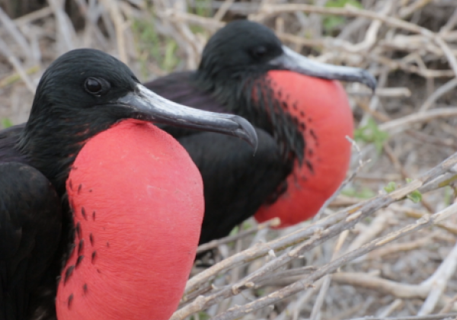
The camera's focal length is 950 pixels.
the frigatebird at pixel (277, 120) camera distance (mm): 936
